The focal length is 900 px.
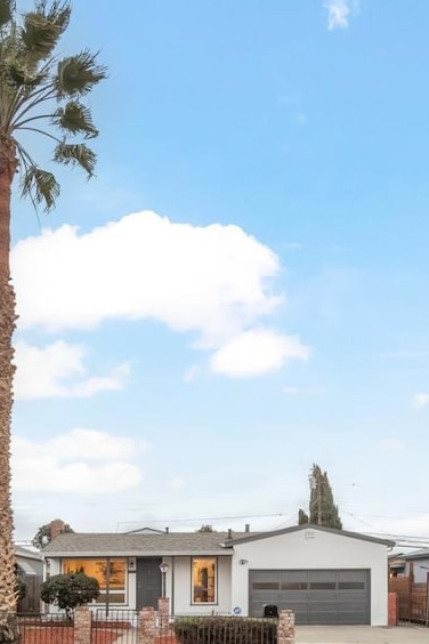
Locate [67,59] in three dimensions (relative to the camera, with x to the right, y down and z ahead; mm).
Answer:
(-3536, -6282, 22047)

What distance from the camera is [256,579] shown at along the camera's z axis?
3155cm

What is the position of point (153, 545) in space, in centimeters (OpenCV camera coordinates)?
(-230, 842, 3338)

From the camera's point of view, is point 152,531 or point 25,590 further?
point 152,531

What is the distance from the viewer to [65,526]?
48.4 metres

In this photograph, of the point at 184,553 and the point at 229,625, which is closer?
the point at 229,625

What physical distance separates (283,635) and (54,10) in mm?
15490

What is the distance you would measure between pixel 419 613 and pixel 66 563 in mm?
13556

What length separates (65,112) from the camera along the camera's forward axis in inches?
901

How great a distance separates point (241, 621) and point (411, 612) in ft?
56.8

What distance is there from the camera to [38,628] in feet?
69.3

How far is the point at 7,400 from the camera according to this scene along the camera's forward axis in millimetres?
21182

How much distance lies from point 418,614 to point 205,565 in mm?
8400

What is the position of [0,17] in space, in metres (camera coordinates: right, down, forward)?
(-5.04, -7.13, 21.59)

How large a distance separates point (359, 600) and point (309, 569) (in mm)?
2068

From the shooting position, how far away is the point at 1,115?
22.2m

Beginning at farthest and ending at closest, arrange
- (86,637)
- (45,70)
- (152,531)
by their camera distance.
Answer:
(152,531) > (45,70) > (86,637)

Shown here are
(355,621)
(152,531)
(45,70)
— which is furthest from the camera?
(152,531)

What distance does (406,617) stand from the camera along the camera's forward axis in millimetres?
34975

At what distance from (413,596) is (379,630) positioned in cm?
639

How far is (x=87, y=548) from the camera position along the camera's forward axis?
3327 cm

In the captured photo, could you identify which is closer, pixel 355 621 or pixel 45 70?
pixel 45 70

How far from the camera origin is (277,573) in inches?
1245
